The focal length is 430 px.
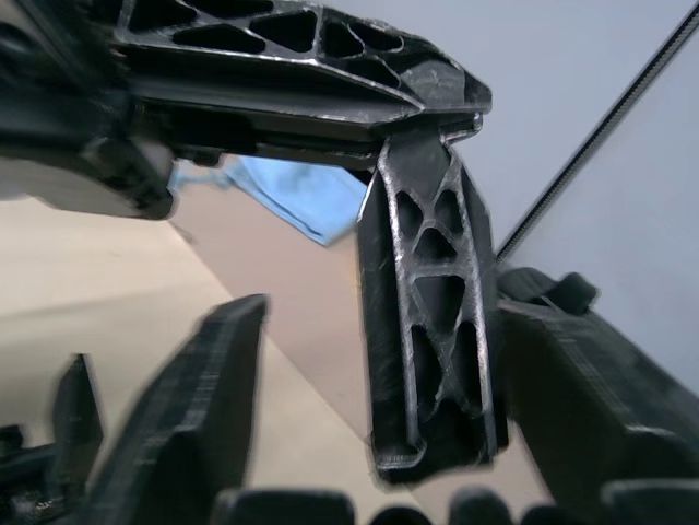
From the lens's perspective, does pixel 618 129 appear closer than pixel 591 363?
No

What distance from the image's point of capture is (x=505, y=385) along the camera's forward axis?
8.6 centimetres

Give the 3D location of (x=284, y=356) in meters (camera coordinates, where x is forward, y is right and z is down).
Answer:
(0.384, -0.065, 0.085)

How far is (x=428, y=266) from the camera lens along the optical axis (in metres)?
0.086

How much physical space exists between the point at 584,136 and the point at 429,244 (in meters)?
0.750

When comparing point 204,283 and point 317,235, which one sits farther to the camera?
point 317,235

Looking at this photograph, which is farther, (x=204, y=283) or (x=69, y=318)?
(x=204, y=283)

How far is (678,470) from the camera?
0.204 feet

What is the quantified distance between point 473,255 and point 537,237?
73.5 cm

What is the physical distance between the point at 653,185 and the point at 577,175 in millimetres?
109

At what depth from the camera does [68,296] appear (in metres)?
0.317

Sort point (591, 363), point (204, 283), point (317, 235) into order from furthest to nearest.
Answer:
point (317, 235) > point (204, 283) > point (591, 363)

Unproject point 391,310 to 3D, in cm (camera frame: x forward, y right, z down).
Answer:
(8.2, 0.7, 0.9)

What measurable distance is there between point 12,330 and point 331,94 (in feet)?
0.983

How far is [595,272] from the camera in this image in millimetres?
717

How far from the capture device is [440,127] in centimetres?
9.8

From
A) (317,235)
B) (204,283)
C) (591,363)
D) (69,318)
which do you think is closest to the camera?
(591,363)

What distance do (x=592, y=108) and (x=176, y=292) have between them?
693mm

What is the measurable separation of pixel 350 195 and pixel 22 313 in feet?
1.614

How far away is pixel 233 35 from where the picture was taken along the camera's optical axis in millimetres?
85

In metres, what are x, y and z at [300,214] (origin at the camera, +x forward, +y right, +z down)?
(0.593, -0.077, -0.062)

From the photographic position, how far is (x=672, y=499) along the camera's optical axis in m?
0.053

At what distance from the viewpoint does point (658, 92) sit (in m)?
0.664
